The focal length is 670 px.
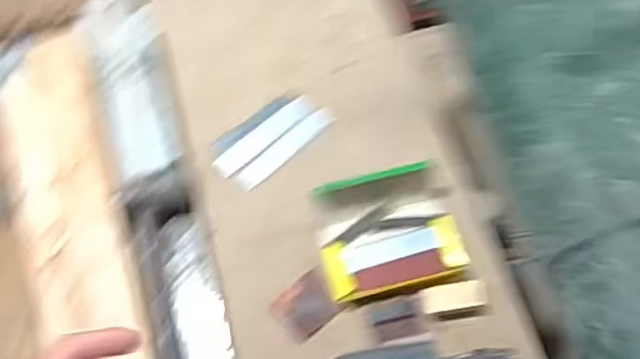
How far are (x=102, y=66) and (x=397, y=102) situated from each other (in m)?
0.343

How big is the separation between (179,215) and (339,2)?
1.039 feet

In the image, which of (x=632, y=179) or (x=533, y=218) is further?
(x=533, y=218)

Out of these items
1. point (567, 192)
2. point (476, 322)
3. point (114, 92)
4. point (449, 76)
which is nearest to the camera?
point (476, 322)

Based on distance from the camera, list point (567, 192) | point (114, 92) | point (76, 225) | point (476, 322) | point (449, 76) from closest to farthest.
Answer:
point (476, 322)
point (76, 225)
point (114, 92)
point (567, 192)
point (449, 76)

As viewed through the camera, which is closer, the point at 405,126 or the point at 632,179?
the point at 405,126

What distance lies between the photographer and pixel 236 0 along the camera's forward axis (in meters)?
0.829

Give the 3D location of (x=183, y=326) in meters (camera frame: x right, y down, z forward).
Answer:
(-0.135, 0.146, 0.665)

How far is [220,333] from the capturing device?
0.661 m

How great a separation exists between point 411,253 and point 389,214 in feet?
0.149

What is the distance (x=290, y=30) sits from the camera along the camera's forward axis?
792 mm

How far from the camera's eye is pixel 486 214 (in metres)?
0.991

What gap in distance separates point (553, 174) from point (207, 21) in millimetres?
499

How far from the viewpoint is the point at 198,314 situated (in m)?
0.669

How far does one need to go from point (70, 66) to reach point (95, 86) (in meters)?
0.035

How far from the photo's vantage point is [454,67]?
3.347 ft

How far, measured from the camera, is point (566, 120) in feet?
2.968

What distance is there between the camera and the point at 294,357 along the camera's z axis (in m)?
0.645

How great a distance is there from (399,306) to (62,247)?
13.67 inches

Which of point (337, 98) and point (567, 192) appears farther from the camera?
point (567, 192)

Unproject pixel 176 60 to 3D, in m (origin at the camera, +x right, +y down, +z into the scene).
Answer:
(-0.167, -0.138, 0.782)

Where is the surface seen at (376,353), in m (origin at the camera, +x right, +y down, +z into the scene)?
(0.049, 0.152, 0.584)

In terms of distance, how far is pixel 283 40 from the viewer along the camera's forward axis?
0.787 m
